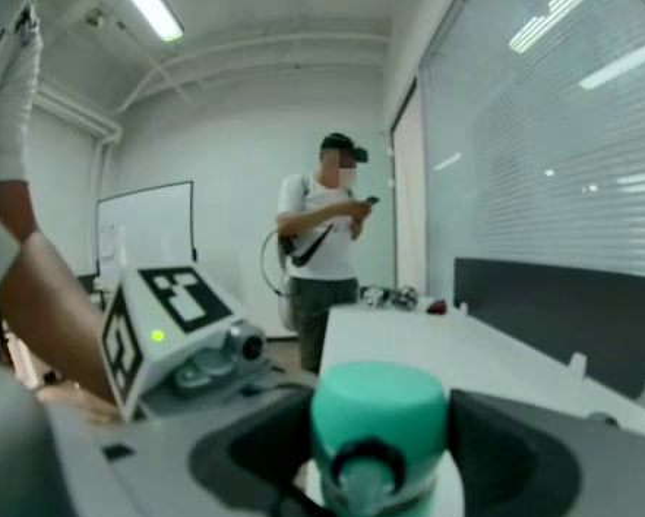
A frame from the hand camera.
Q1. Let me know the depth of the lid at x=376, y=415. Use cm. Digits only.
A1. 6

Q2. At what distance from the camera does pixel x=259, y=232 appear? Use cm. Digits only.
A2. 253

Q3. Let me know the depth of the person at x=326, y=246. Use cm. Digits only.
A3. 112

